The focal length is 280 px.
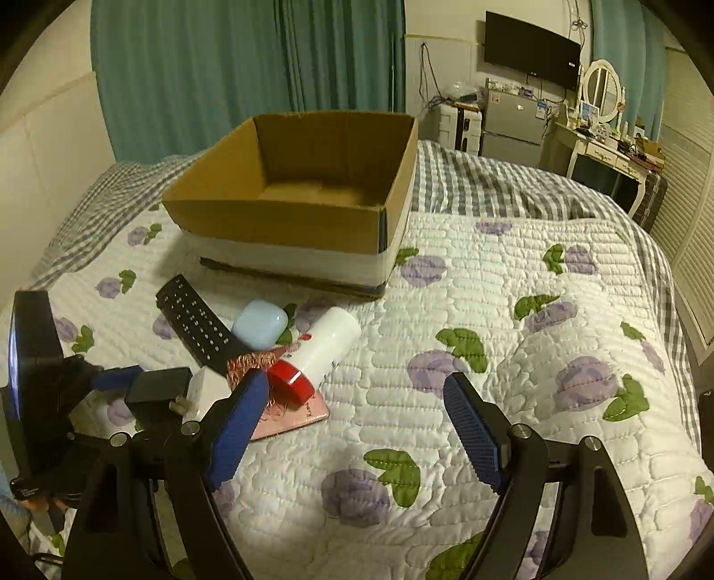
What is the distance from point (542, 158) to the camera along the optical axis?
1490 millimetres

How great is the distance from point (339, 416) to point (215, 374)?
0.337ft

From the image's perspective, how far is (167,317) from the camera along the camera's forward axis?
0.25 metres

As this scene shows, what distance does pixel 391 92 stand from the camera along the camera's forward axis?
1.66 meters

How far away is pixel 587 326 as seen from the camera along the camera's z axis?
0.522 feet

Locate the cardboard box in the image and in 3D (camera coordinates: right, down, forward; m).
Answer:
(285, 219), at (-0.053, -0.060, 0.195)

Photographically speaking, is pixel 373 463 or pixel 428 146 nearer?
pixel 373 463

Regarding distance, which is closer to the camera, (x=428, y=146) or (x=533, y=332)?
(x=533, y=332)

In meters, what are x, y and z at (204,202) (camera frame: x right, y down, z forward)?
(-0.129, -0.082, 0.197)

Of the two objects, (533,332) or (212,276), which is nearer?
(533,332)

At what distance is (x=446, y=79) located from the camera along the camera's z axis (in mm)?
1426

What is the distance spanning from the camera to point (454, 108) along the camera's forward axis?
1.27m

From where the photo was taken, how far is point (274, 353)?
0.727ft

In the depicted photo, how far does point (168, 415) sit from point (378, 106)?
228.8 centimetres

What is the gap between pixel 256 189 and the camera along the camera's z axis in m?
0.36

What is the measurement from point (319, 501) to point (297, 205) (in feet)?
0.67

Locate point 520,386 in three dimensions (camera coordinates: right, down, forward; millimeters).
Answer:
(116, 61, 163)
